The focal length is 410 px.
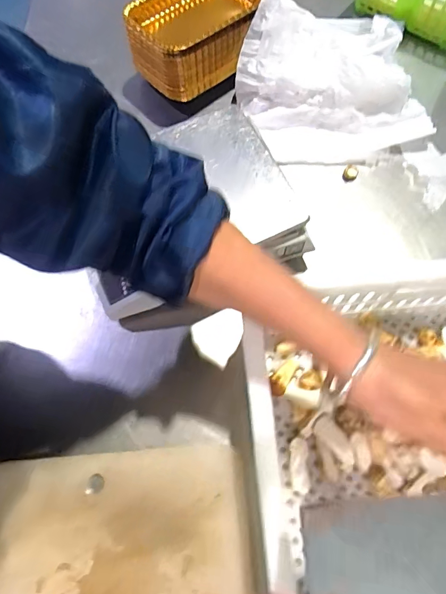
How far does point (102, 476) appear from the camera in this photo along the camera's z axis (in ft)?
1.404

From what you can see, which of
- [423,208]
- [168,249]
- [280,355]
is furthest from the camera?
[423,208]

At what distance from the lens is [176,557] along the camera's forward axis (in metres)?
0.396

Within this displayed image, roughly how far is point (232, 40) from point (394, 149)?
0.270 m

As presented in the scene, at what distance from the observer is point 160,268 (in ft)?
0.930

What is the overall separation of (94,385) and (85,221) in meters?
0.260

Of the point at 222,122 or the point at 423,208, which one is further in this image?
the point at 423,208

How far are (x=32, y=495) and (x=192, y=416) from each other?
16.9cm

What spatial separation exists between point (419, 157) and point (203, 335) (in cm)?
39.1

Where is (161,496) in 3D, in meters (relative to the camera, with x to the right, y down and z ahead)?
(-0.059, 0.189, 0.421)

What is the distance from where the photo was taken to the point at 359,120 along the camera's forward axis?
55.4 cm

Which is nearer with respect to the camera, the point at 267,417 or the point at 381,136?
the point at 267,417

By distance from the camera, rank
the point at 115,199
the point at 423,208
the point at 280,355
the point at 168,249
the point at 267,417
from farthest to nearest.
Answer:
the point at 423,208 > the point at 280,355 > the point at 267,417 > the point at 168,249 > the point at 115,199

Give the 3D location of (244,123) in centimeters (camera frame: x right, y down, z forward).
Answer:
(2.6, -20.8, 46.7)

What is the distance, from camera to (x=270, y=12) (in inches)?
20.92

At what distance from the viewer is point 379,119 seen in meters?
0.557

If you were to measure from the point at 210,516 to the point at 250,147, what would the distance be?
0.379 meters

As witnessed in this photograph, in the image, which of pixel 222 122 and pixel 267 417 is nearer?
pixel 267 417

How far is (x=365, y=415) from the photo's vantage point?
413 millimetres

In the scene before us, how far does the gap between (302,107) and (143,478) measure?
0.505m

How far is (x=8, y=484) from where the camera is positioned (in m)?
0.427

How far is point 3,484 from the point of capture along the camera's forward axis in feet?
1.402

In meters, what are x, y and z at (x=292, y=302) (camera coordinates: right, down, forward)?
(0.050, 0.002, 0.294)
